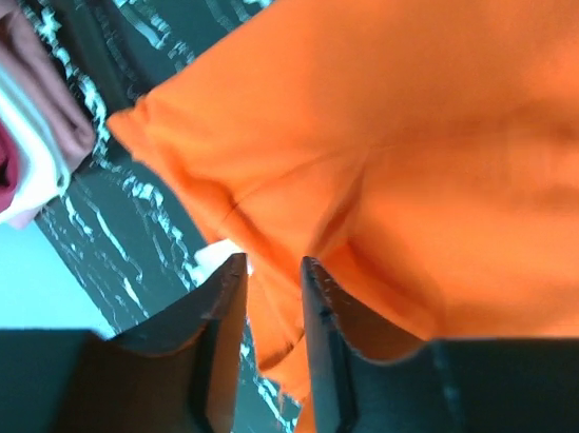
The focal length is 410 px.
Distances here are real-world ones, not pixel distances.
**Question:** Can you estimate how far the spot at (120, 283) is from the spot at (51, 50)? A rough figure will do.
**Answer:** 9 inches.

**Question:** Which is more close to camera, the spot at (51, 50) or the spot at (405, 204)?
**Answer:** The spot at (405, 204).

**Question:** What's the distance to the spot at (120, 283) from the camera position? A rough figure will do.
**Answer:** 15 inches.

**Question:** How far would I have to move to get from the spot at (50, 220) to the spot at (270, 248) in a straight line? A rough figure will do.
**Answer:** 12 inches.

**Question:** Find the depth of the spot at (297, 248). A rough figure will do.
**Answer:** 8 inches.

